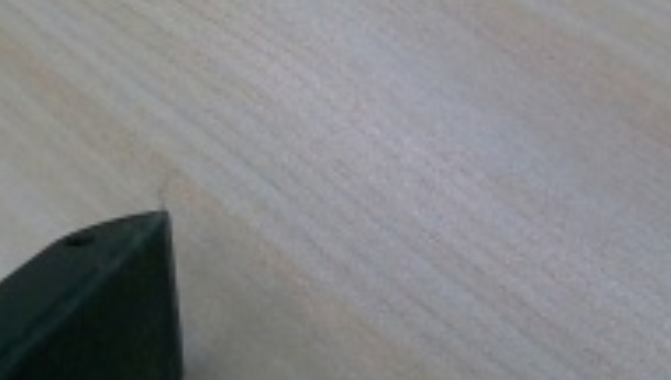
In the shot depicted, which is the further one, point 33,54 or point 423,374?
point 33,54

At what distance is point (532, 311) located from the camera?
10.0 cm

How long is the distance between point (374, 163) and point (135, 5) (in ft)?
0.168

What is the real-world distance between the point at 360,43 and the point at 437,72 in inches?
0.54

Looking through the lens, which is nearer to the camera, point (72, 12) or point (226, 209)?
point (226, 209)

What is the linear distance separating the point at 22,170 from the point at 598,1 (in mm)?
93

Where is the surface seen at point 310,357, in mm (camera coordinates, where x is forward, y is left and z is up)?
(102, 3, -22)

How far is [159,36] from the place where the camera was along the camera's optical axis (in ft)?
0.425

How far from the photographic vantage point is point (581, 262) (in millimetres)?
102

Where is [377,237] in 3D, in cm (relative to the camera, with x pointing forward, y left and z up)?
(10.8, -0.6, -0.7)

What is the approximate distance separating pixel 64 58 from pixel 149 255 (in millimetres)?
61

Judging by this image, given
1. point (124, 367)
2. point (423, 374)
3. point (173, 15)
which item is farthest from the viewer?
point (173, 15)

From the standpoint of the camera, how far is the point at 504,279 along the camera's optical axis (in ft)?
0.335

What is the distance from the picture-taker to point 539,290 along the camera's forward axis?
0.331ft

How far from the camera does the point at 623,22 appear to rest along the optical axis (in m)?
0.118

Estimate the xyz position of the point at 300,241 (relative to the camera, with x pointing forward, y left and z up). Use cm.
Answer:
(11.0, 0.4, -0.7)

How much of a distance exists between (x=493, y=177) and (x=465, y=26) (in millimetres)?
28

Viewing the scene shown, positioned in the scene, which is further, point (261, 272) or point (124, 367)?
point (261, 272)

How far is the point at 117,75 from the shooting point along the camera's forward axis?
0.127 metres

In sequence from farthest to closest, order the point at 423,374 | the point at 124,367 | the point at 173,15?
the point at 173,15 → the point at 423,374 → the point at 124,367

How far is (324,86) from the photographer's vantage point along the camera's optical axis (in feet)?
0.397

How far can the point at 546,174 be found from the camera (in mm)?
109
